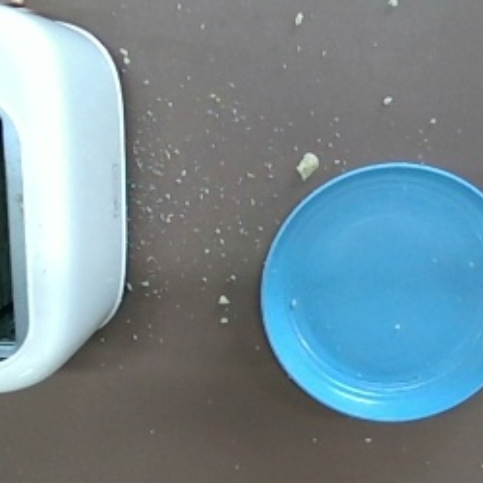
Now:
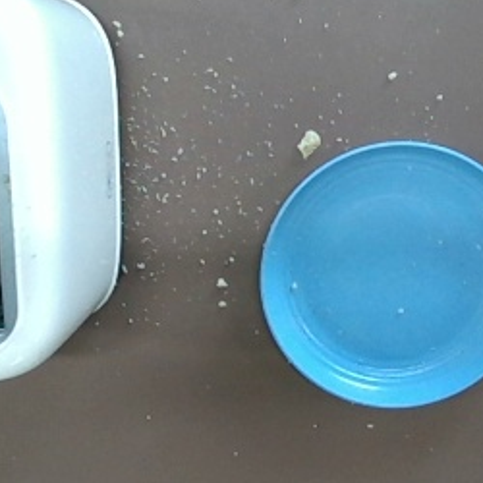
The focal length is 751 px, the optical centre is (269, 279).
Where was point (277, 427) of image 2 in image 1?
[277, 441]
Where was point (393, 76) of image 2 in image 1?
[388, 101]
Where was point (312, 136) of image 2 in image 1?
[310, 158]
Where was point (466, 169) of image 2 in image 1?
[459, 189]
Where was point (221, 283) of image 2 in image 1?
[222, 300]
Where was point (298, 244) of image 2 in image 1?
[297, 262]
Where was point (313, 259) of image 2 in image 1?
[312, 277]
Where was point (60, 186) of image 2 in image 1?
[70, 205]
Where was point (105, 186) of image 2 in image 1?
[112, 206]
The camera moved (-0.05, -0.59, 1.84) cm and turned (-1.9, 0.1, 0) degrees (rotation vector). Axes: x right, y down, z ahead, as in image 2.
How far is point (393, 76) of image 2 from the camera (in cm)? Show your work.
In image 1: (388, 101)
Lens distortion: small
Corrected for the turn = (388, 101) rotated by (1.9, -0.1, 0) degrees = (388, 75)
Parallax in x = 388 - 393 = -5 px, too small to triangulate
Depth ≈ 52.5 cm
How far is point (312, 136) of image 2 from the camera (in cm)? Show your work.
In image 1: (310, 158)
Lens distortion: small
Corrected for the turn = (310, 158) rotated by (1.9, -0.1, 0) degrees = (309, 132)
Parallax in y = 132 - 136 = -4 px, too small to triangulate
Depth ≈ 53.6 cm
